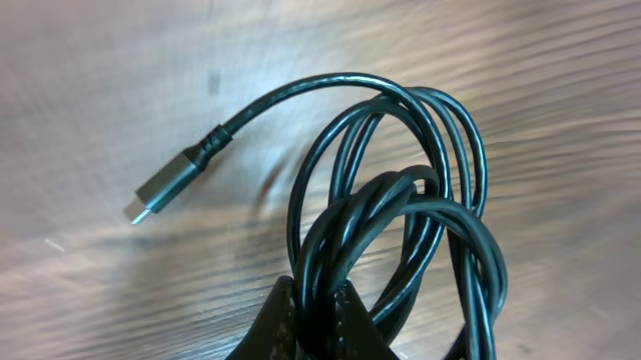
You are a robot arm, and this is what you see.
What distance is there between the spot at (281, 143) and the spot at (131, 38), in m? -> About 0.089 m, straight-line.
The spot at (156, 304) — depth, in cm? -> About 15.9 cm.
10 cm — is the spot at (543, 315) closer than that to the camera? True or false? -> false
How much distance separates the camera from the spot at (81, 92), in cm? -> 15.2 cm, roughly.
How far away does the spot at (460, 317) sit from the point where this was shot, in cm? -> About 20.3 cm from the camera.
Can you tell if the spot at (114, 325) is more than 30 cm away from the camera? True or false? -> false
